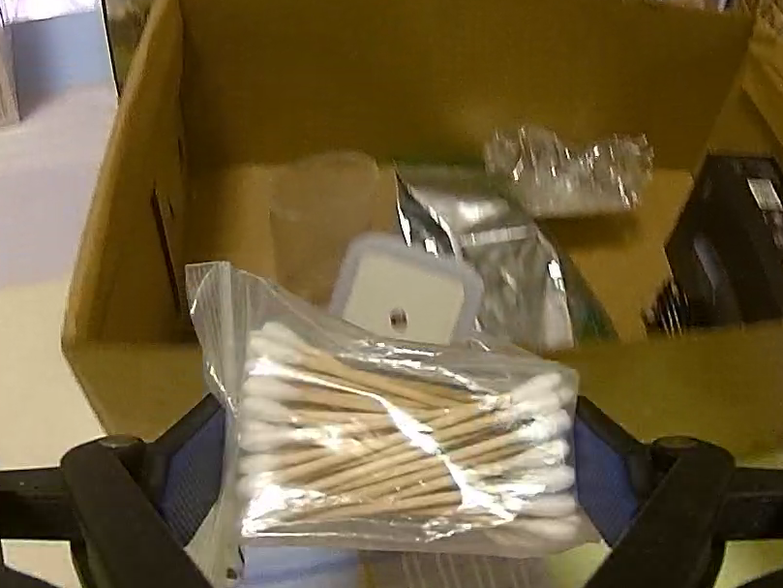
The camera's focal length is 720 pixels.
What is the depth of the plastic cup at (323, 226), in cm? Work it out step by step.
Actual size ≈ 4.2 cm
Endpoints: (269, 218), (363, 232)
Size in pixels = √((363 - 269)² + (232 - 218)²) = 95 px
Depth = focal length × actual size / size in pixels = 720 × 4.2 / 95 = 31.8 cm
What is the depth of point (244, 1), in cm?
33.5
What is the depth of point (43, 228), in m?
0.375
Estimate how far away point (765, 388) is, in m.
0.251
